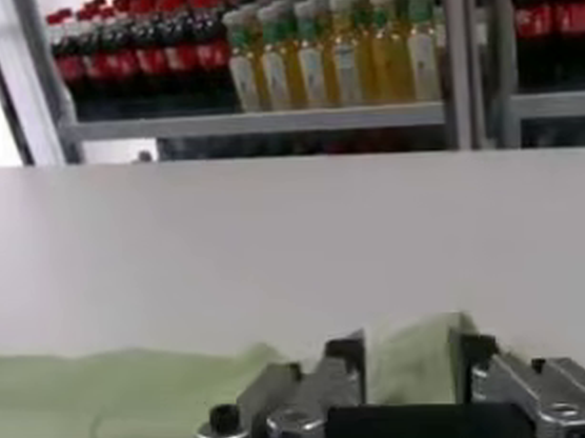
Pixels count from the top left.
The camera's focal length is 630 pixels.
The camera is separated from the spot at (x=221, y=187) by 0.674 m.
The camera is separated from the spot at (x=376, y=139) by 1.352 m.
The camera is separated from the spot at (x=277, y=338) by 0.398 m.
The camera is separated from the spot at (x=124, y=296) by 0.497 m.
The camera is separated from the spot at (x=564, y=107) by 0.996 m.
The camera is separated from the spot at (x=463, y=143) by 0.986 m.
